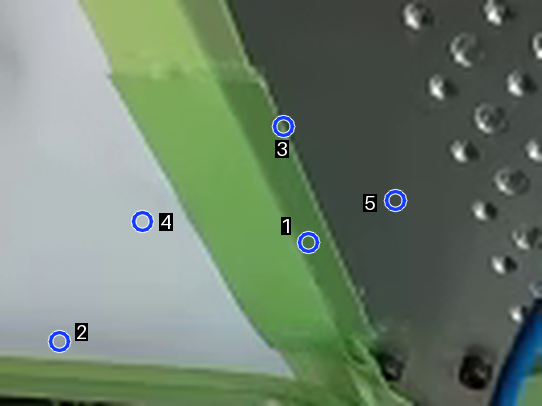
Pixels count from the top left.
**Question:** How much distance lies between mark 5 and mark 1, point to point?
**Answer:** 3.7 centimeters

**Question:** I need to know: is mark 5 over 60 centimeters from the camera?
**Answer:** no

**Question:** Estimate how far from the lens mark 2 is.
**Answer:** 45.8 centimeters

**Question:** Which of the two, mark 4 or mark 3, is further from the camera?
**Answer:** mark 4

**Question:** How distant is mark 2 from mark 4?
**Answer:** 9.1 centimeters

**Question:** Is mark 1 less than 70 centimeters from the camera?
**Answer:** yes

